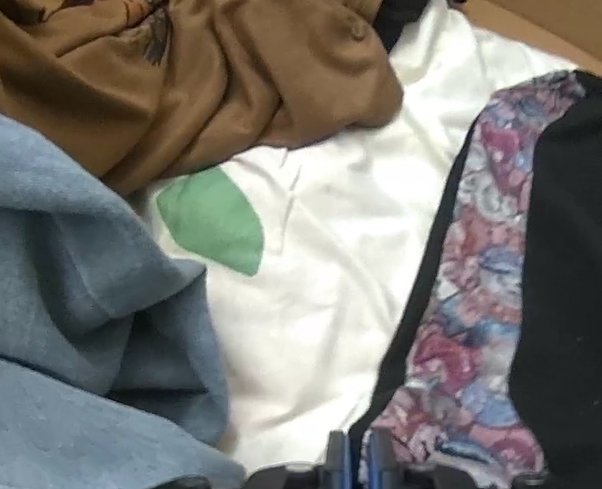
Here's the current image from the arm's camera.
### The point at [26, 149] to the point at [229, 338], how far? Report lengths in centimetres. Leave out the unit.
13

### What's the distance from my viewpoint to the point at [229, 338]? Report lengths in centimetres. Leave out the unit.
23

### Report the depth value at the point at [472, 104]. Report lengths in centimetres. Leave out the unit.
37

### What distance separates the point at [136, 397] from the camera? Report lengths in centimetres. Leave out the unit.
20

